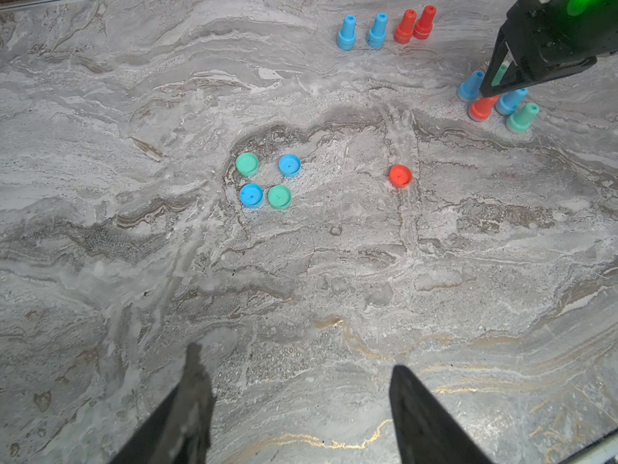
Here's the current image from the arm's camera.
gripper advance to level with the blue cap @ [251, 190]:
25.4 cm
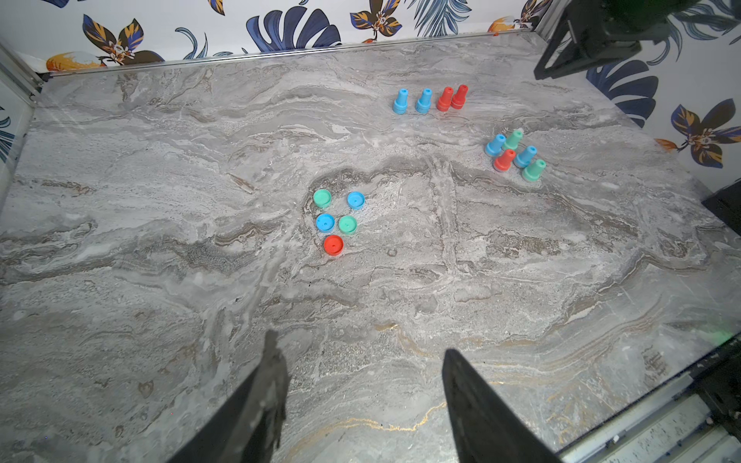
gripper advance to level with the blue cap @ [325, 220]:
26.5 cm
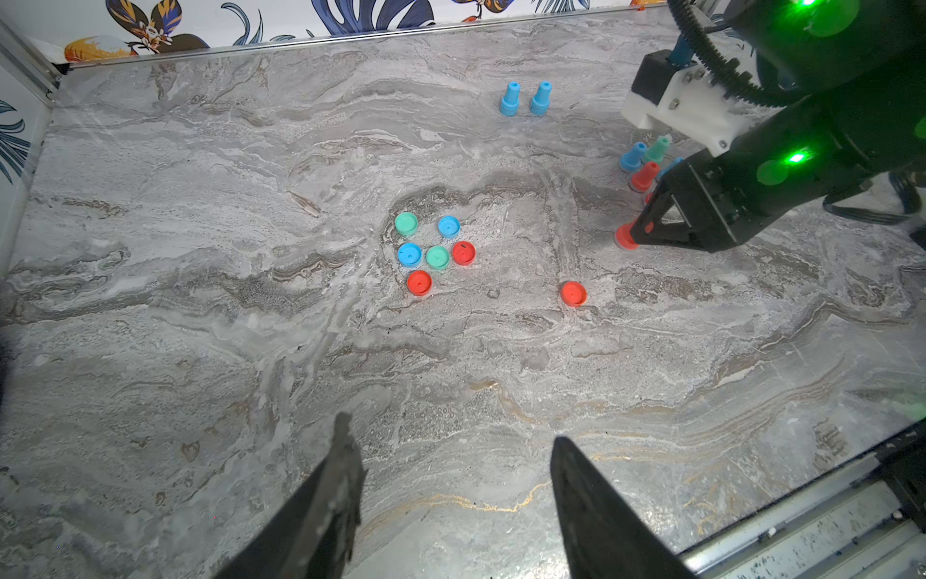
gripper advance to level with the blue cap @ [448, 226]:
30.5 cm
